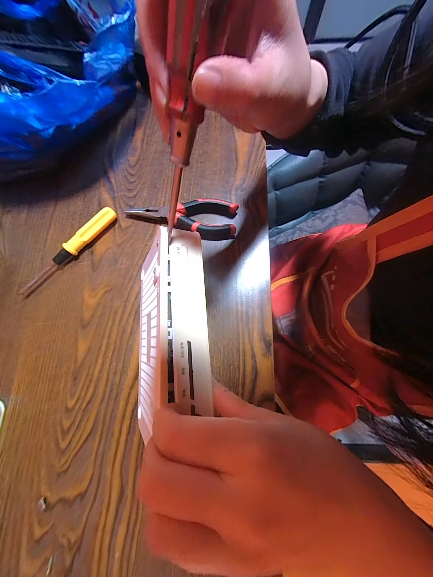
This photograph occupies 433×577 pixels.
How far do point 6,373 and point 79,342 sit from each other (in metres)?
0.09

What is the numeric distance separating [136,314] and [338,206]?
580mm

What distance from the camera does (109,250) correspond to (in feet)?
0.93

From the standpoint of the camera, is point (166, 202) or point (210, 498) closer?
point (210, 498)

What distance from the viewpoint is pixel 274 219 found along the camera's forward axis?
0.58 m

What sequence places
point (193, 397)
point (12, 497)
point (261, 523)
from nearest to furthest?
point (261, 523), point (193, 397), point (12, 497)

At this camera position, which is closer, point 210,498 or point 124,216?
point 210,498

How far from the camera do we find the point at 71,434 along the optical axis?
227 mm

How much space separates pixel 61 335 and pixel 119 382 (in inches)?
3.89

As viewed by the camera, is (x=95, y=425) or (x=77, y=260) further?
(x=77, y=260)

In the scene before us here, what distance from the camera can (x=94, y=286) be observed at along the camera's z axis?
0.27 metres

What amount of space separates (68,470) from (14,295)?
22.6 centimetres

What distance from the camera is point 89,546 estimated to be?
0.20m

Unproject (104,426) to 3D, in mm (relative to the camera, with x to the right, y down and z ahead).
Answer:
(-129, 159, 229)

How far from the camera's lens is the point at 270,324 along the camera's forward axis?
10.05 inches

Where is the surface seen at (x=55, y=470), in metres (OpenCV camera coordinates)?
(-0.178, 0.200, 0.218)

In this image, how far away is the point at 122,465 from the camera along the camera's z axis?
0.22m

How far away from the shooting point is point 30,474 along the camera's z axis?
21.9 centimetres

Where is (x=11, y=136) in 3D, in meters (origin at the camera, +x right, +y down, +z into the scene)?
(-0.248, -0.183, 0.240)

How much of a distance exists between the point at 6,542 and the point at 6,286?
0.28 metres

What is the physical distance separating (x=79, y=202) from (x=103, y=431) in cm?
31.4

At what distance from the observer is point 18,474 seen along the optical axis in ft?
0.72

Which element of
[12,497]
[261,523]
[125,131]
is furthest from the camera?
[125,131]
